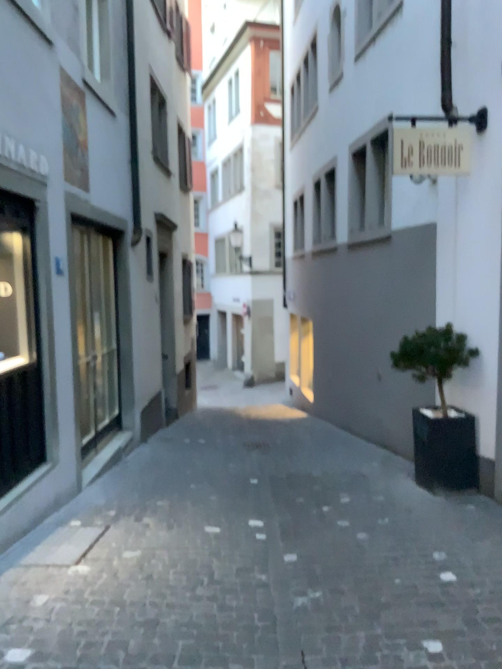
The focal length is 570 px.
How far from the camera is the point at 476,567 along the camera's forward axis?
322 centimetres

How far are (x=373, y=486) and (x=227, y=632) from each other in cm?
266

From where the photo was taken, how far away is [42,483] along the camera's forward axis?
4332mm

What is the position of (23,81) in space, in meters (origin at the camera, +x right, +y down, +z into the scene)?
(-1.67, -1.82, 4.18)

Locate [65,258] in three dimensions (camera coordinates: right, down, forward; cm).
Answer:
(-156, -58, 479)

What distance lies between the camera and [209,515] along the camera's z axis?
430cm

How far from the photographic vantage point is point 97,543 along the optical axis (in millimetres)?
3668

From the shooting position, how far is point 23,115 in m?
4.14

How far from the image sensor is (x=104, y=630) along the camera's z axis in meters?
2.59

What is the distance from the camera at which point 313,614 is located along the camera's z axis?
2.76m

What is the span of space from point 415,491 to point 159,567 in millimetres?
2402

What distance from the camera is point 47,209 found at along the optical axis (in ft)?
14.7

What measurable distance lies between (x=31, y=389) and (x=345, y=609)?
9.15 feet

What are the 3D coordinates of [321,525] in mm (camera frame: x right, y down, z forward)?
(515, 1424, 4062)

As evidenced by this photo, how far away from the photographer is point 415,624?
8.59 feet

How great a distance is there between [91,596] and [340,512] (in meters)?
2.06
